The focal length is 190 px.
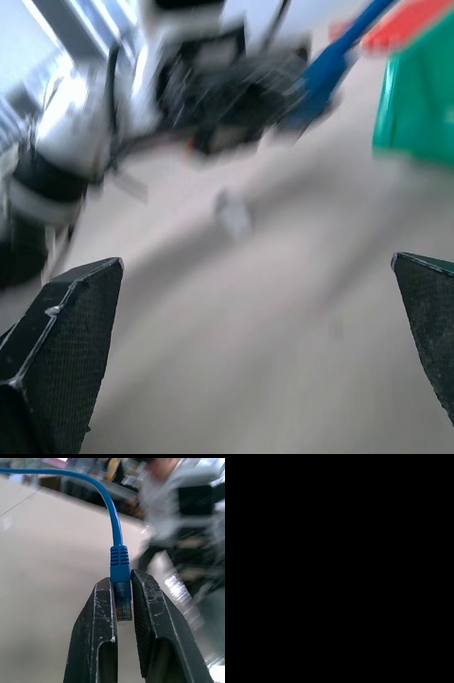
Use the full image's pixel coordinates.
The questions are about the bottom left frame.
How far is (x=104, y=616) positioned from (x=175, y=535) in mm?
146

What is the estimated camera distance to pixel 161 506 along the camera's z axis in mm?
195

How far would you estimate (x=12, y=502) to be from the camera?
45.3 centimetres

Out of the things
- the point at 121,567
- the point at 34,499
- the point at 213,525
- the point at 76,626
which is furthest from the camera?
the point at 34,499

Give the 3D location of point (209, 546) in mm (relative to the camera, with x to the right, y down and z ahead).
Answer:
(92, -23, 178)

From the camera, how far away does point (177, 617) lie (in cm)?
6.4

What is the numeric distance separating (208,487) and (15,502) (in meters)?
0.455

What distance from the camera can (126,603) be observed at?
0.292 feet

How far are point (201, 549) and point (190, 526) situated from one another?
24 mm

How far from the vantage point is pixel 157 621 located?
61 mm

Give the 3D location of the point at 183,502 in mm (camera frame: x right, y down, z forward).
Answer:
(68, -65, 180)

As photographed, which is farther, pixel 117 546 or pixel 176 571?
pixel 176 571

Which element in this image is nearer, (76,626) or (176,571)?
(76,626)

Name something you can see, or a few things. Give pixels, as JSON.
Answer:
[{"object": "blue cable", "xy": [114, 528]}]

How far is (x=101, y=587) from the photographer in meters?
0.083

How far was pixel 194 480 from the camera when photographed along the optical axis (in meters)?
0.165

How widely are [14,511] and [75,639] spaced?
0.442 metres

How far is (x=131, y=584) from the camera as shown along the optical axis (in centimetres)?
9.1
